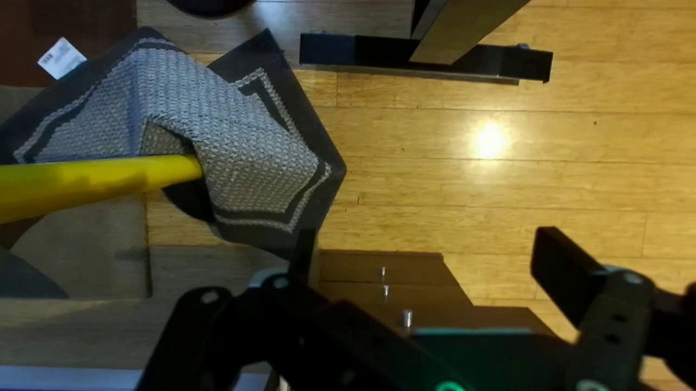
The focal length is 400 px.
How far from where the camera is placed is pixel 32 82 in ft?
3.79

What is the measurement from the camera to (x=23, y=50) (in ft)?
3.76

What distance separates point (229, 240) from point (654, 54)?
4.188ft

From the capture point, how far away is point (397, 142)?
1.15 meters

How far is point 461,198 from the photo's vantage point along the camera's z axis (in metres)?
1.16

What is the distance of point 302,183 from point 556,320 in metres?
0.86

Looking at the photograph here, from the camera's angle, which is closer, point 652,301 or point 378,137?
point 652,301

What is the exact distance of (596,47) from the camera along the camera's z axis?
1.09 metres

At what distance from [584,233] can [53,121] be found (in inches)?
61.67

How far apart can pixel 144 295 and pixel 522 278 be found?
1148 millimetres

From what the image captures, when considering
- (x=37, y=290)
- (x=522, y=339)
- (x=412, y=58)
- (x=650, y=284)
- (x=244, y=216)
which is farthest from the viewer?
(x=37, y=290)

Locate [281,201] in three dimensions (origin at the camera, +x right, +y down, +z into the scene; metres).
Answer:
(-0.190, 0.013, 1.134)

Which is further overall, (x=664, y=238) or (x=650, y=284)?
(x=664, y=238)

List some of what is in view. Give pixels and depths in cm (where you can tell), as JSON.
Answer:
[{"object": "rumpled grey rug", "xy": [228, 119], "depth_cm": 98.4}, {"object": "plank floor", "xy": [435, 185], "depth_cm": 115.7}, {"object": "yellow pole", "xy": [82, 182]}]

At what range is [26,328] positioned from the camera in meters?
1.26

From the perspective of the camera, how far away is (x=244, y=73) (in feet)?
3.72

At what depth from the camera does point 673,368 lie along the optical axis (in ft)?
0.37

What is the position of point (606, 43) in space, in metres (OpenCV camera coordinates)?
(0.702, -0.419, 1.088)
